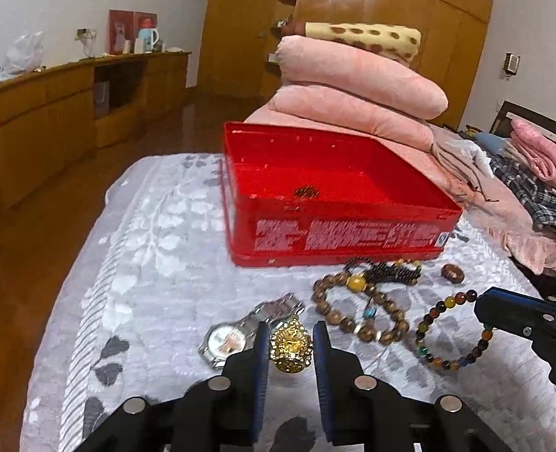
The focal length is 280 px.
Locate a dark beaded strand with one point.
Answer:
(388,270)

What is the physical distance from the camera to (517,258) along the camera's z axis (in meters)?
0.817

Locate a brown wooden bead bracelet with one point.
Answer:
[360,311]

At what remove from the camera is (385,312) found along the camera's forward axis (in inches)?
8.62

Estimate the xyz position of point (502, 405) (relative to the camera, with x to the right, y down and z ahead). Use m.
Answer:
(0.187, 0.143, 0.140)

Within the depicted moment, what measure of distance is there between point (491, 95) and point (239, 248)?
347.7cm

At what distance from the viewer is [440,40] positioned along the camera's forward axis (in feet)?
7.975

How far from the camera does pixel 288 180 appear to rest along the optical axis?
1.326ft

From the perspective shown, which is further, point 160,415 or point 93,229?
point 93,229

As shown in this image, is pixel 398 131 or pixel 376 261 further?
pixel 398 131

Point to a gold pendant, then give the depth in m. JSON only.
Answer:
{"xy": [289, 348], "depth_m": 0.119}

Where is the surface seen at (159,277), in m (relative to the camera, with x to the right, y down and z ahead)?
(-0.097, 0.040, 0.213)

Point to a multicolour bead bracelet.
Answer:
(451, 335)

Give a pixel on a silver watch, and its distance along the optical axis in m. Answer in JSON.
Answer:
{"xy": [241, 330], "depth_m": 0.174}

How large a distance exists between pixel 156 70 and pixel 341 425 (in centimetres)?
251.9

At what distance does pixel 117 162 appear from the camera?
1478 millimetres

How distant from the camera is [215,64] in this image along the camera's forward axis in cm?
342.8

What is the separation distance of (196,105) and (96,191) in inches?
83.00

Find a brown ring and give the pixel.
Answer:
(451,273)

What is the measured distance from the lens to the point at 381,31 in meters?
0.818

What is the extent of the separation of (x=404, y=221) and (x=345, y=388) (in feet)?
0.684

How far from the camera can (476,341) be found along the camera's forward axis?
0.199 m

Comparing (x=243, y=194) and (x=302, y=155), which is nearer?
(x=243, y=194)
